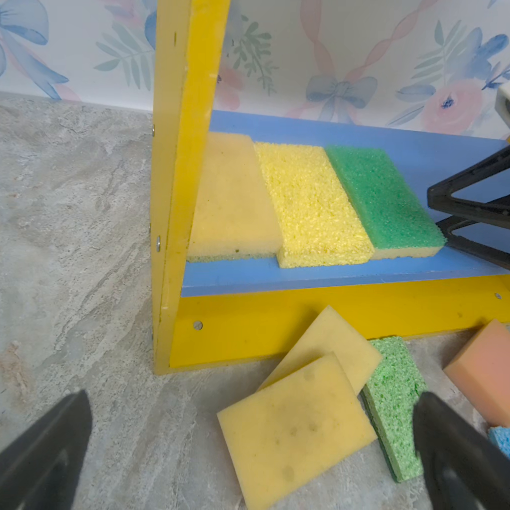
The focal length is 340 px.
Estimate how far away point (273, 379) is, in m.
0.313
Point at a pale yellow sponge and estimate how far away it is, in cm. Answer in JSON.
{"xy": [323, 232], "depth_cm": 25.6}
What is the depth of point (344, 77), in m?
0.631
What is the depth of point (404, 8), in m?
0.565
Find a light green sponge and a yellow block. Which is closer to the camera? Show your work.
Light green sponge: at (393, 390), depth: about 34.0 cm
Yellow block: at (296, 425), depth: about 27.6 cm
Compare the depths: 27.6 < 34.0
Closer: yellow block
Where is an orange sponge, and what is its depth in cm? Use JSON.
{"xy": [493, 371], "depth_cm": 37.0}
